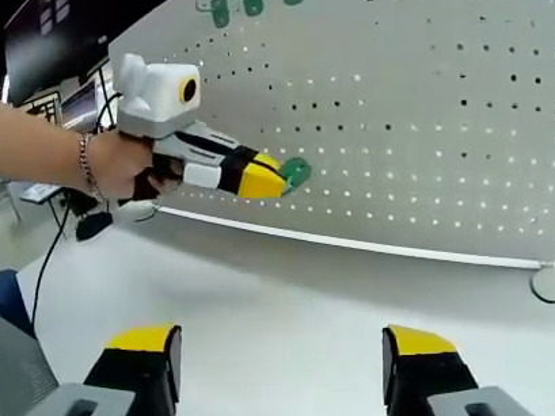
- What is the depth value of the counter near [369, 309]?
- About 260 mm from the camera.
- What is the distance between the counter near [369, 309] and the surface at [91, 274], measured point to point?
- Best guess: 424 mm.
- Give me the depth of the surface at [327, 225].
- Estimated at 362 mm.
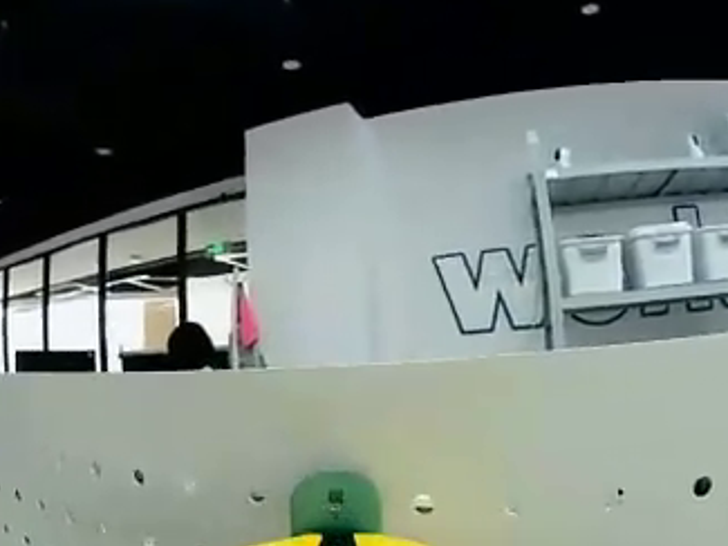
- What is the depth value of the green hook near [334, 502]?
- About 115 mm from the camera.
- What is the distance between the surface at [274, 424] and the green hook near [334, 502], measured point to point?
- Best guess: 29 mm.
- Give me the depth of the surface at [274, 424].
- Estimated at 130 mm.
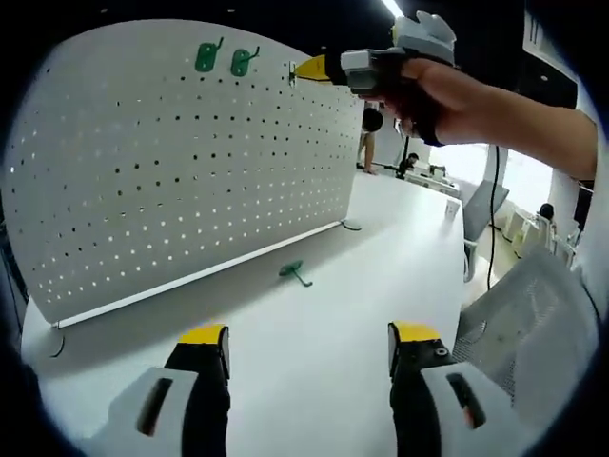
- What is the depth value of the white table near [381, 257]?
- About 403 mm from the camera.
- What is the distance between the white pegboard near [162, 172] and the white table near [381, 257], measured point to point?
- Best guess: 412 mm.
- Give me the depth of the white pegboard near [162, 172].
- Estimated at 186 mm.
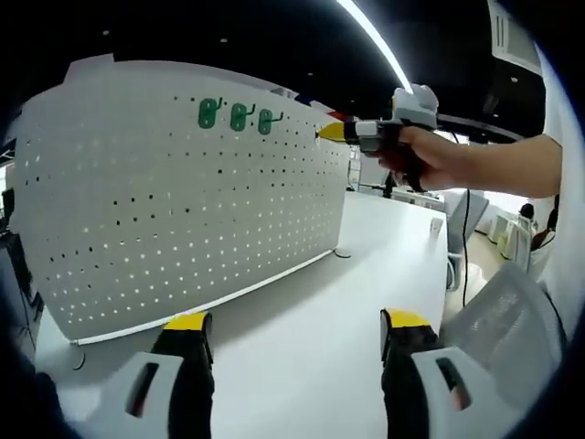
- What is the depth value of the pegboard near [164, 209]?
- About 214 mm from the camera.
- What is the distance between the surface at [310, 201] and the pegboard near [164, 209], measured point to point?
- Best guess: 301 mm.
- Give me the depth of the surface at [310, 201].
- Estimated at 431 mm.
